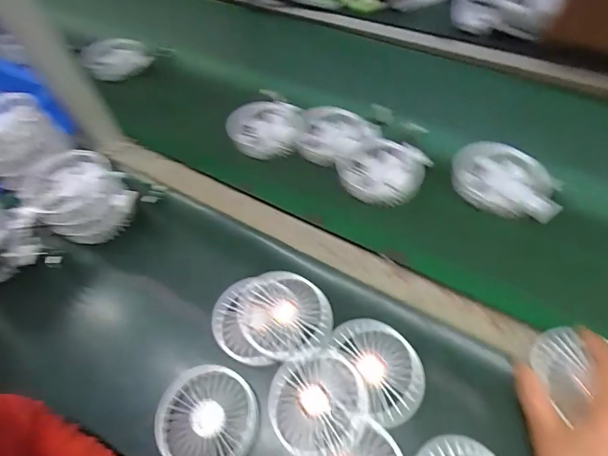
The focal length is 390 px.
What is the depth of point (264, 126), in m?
0.539
